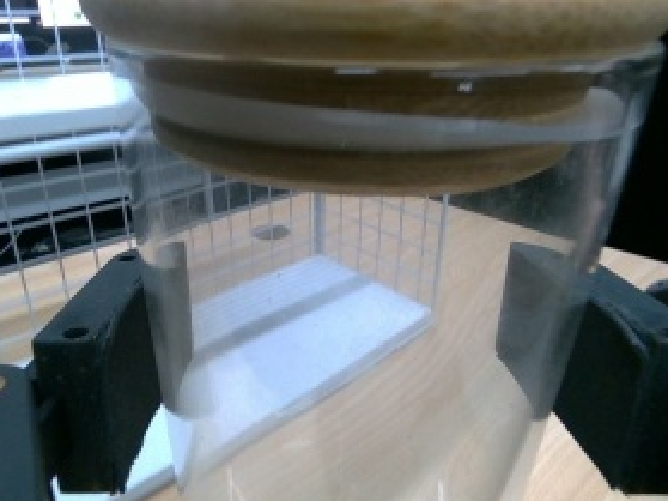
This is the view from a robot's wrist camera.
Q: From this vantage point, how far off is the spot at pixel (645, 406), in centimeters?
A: 7.6 cm
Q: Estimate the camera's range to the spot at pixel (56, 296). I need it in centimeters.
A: 45.7 cm
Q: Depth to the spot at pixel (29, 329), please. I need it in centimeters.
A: 40.3 cm
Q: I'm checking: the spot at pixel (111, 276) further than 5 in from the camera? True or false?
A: false
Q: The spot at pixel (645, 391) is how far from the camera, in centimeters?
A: 7.5 cm
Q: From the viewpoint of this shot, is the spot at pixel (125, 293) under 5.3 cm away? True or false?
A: false
